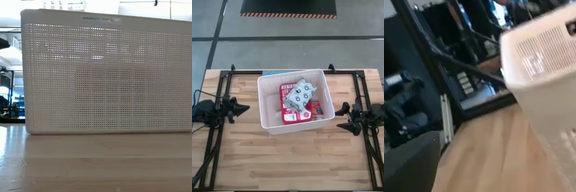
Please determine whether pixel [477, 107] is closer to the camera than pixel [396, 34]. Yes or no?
Yes.
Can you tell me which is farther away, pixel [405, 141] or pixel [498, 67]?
Pixel [498, 67].
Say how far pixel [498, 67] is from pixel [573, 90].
Around 69.3 in.
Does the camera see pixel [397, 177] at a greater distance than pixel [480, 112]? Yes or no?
No.
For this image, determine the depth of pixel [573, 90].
Around 4.3 in.
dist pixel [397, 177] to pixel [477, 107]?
Around 29.5 in.
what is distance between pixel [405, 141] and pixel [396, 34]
Around 93.9 in.
